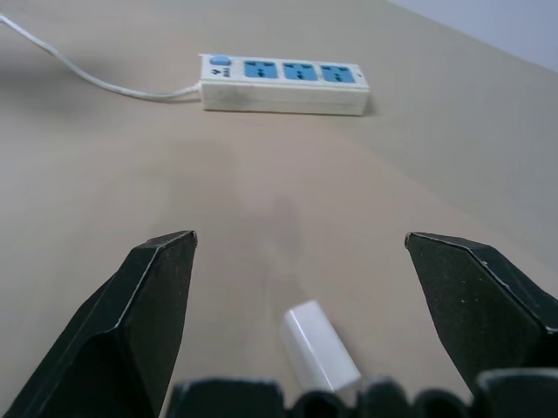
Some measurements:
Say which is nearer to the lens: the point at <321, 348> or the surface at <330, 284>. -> The point at <321, 348>.
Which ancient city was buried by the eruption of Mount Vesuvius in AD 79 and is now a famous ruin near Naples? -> Pompeii
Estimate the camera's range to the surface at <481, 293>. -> 2.7 inches.
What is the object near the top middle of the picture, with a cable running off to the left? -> It is a power strip.
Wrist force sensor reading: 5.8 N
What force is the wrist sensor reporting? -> The wrist sensor is reporting 5.8 N.
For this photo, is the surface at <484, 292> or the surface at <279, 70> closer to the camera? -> The surface at <484, 292>.
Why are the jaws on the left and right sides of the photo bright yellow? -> They aren't yellow; the jaws are black.
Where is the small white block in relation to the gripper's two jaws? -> It is on the surface between the two jaws, near the bottom of the view.
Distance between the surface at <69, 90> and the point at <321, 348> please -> 13.7 inches.
